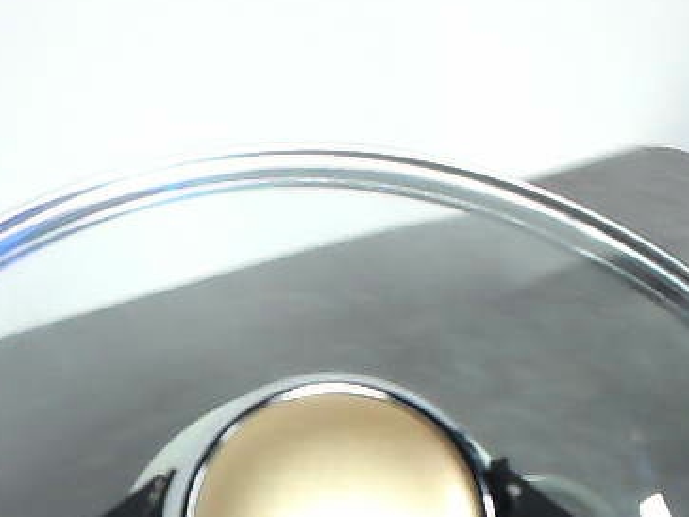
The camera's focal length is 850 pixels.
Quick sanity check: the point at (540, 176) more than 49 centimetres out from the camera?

Yes.

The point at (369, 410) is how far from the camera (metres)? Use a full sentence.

The point at (369, 410) lies at roughly 0.104 metres from the camera.

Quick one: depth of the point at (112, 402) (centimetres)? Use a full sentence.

The point at (112, 402) has a depth from the camera of 71.4 centimetres.

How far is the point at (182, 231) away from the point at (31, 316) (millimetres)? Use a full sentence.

Measured point to point, the point at (182, 231) and the point at (31, 316) are 165 millimetres apart.

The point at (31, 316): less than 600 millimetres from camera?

No.

